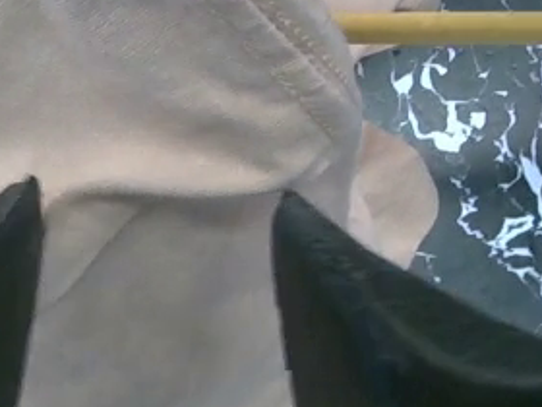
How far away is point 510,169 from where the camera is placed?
0.336 metres

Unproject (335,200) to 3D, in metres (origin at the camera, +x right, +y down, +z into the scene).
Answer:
(0.013, -0.001, 0.161)

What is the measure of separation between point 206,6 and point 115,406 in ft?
0.431

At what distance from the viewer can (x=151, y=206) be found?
15.0cm

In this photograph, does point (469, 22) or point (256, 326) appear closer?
point (469, 22)

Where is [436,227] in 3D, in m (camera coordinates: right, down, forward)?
(0.068, 0.009, 0.335)

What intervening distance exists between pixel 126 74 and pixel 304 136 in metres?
0.033

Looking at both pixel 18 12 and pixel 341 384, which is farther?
pixel 18 12

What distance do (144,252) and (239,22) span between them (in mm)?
66

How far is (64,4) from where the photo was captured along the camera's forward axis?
114 millimetres

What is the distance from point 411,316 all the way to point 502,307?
0.258 m

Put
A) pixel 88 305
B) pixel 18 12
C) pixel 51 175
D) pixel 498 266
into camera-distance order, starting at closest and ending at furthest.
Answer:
pixel 18 12
pixel 51 175
pixel 88 305
pixel 498 266

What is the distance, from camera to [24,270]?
0.433 ft

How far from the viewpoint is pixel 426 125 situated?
33.8 centimetres

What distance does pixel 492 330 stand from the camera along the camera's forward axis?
85 mm

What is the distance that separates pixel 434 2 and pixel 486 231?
0.323 feet

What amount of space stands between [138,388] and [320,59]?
4.61 inches

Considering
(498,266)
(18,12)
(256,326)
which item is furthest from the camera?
(498,266)

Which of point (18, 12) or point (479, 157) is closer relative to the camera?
point (18, 12)

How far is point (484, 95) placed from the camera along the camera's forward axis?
1.110ft

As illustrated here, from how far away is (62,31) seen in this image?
0.393 ft

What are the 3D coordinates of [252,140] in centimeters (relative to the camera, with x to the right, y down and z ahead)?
(-0.3, -1.1, 13.3)

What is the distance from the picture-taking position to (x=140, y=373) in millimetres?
198
